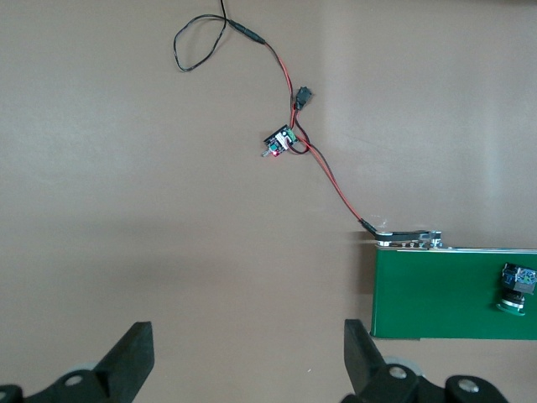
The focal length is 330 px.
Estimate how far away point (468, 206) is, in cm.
59.0
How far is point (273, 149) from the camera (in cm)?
56.7
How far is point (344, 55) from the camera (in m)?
0.560
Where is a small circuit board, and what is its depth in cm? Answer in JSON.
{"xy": [278, 142], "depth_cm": 56.4}
